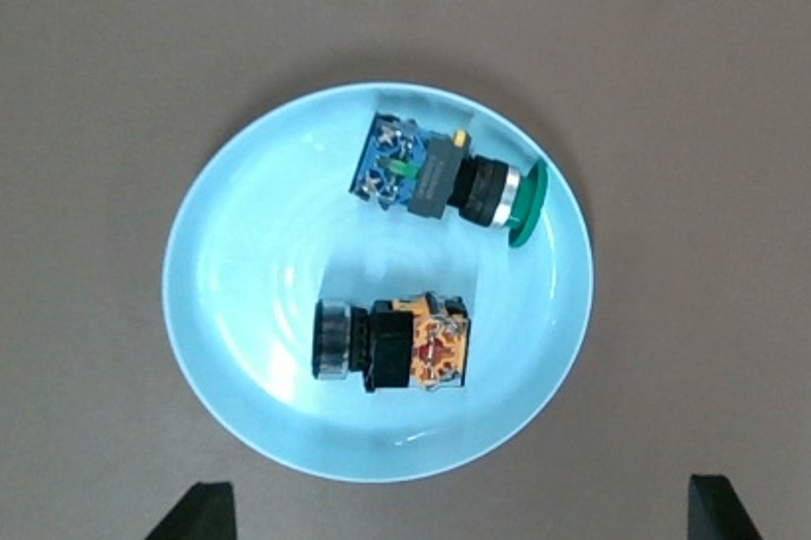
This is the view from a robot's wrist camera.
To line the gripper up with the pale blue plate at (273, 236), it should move 0.096m to the left and 0.033m up.
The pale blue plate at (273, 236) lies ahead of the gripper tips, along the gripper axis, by 0.176m.
